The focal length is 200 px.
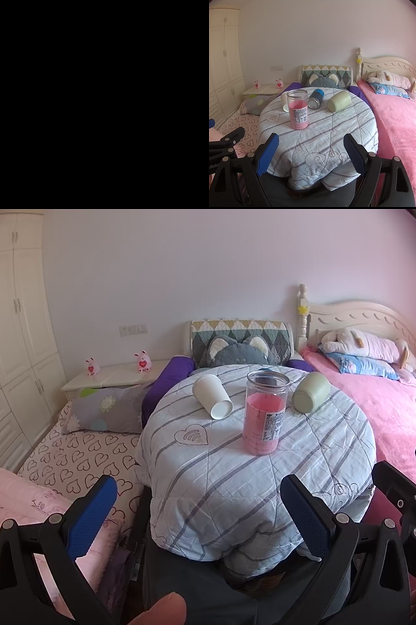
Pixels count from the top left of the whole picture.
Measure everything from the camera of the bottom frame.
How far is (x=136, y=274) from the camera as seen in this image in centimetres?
116.0

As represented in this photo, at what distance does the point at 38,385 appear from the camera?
1.32m

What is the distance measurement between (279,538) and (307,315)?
4.838 feet

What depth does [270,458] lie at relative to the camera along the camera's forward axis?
12.94 inches

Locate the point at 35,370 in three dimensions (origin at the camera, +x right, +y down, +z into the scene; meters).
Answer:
(-1.597, -0.445, 1.263)

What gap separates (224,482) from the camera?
0.29m

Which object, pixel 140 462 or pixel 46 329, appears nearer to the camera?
pixel 140 462

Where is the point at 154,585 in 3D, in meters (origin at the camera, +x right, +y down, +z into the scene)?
(-0.099, 0.328, 0.268)

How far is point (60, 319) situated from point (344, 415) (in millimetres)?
2227

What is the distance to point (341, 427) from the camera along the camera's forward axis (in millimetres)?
372

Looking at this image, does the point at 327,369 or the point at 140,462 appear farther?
the point at 327,369

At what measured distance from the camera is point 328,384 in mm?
431

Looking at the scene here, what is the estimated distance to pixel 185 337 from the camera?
4.149ft

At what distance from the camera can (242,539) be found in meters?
0.30

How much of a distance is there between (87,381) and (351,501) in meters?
1.72

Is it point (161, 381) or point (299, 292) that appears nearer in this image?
point (161, 381)

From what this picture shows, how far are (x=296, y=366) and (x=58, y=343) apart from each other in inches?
85.10
